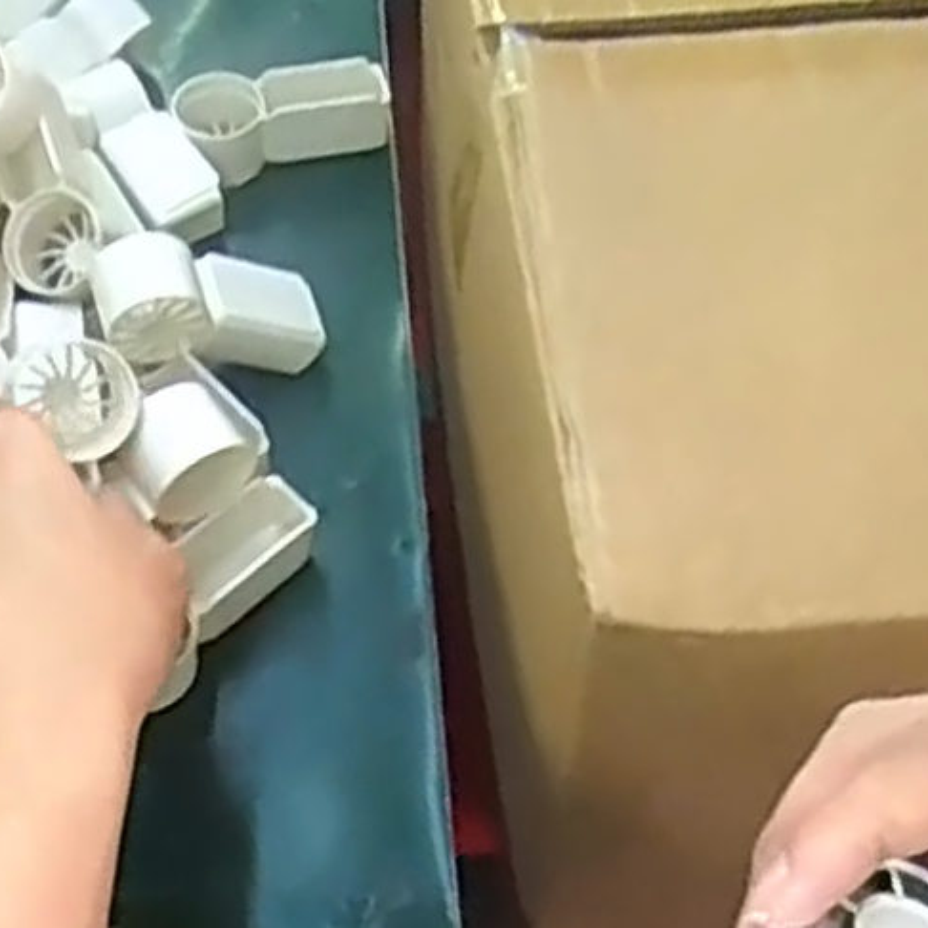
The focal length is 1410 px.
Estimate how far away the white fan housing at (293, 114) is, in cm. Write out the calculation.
Edge pixels: (188, 139), (388, 85)
Real span ≈ 9.2 cm
Span in the image = √((388 - 188)² + (139 - 85)²) = 207 px
Depth = focal length × real span / span in the image = 1410 × 9.2 / 207 = 62.7 cm
